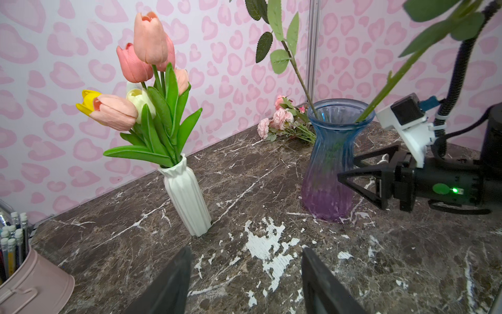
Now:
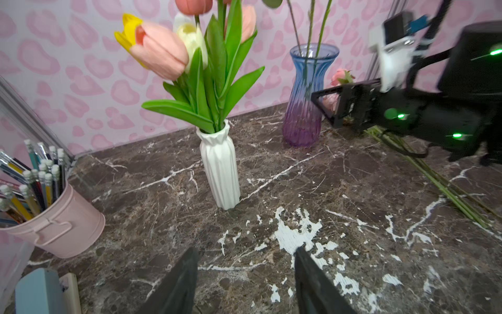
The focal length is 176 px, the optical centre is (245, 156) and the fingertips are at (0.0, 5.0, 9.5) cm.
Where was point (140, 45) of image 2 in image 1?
[98, 110]
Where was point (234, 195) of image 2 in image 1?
[204, 220]
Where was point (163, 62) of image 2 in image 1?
[117, 119]
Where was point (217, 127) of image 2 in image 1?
[175, 161]
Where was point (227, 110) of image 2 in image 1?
[180, 145]
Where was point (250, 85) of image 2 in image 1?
[194, 123]
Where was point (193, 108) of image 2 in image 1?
[149, 149]
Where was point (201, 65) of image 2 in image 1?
[150, 115]
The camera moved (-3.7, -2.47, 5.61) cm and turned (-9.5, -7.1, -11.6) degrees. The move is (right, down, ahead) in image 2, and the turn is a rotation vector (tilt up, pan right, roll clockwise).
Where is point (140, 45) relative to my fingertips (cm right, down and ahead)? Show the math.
In image 1: (98, 110)
Lens distortion: small, but non-square pixels can throw off triangulation
Depth by eye ≈ 13.2 cm
Right of the camera ≈ -7.9 cm
Down from the camera ≈ -7.8 cm
From the fingertips = (right, down, depth) - fingertips = (-7.9, -7.8, 13.2) - (0.0, 5.0, 9.5) = (-7.9, -12.8, 3.7) cm
Would the fingertips close on that exact spot? no
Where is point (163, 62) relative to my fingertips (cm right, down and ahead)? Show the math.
In image 1: (117, 119)
Lens distortion: small
Corrected for the turn = (117, 119) rotated by (9.5, 7.1, 11.6) degrees = (154, 68)
Shift in x = 154 - 163 = -9 px, too small to triangulate
Depth by eye ≈ 14.1 cm
Right of the camera ≈ -6.5 cm
Down from the camera ≈ -7.1 cm
From the fingertips = (right, down, depth) - fingertips = (-6.5, -7.1, 14.1) - (0.0, 5.0, 9.5) = (-6.5, -12.1, 4.6) cm
Would the fingertips close on that exact spot? no
